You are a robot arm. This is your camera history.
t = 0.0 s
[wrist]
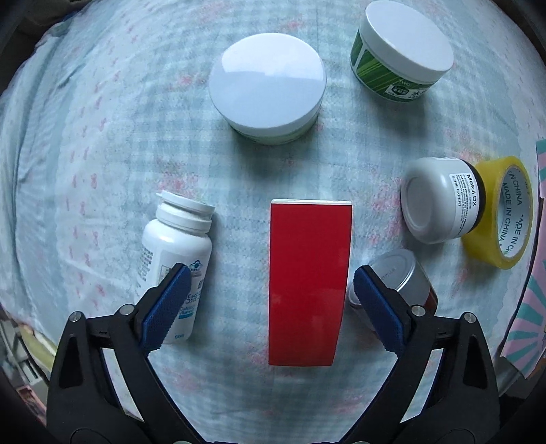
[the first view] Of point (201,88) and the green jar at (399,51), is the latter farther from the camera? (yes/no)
no
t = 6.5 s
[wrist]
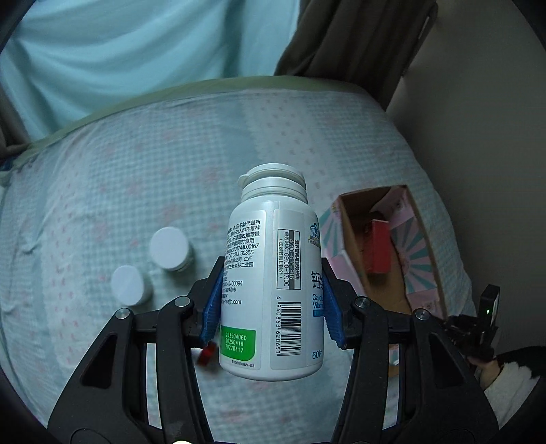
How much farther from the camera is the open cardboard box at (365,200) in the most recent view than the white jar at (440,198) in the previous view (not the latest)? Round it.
0.27 m
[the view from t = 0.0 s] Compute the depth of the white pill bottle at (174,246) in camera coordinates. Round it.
0.11 m
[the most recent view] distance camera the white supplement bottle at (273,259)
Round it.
0.08 m
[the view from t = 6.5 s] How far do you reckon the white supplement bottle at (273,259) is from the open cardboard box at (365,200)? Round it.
0.32 m
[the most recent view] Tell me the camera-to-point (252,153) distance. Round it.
0.44 m
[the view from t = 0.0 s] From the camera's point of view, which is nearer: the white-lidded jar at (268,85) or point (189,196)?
the white-lidded jar at (268,85)
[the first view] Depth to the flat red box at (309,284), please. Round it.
0.10 m
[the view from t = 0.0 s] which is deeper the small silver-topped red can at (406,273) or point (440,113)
point (440,113)
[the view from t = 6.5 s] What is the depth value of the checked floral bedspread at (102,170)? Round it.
0.37 m
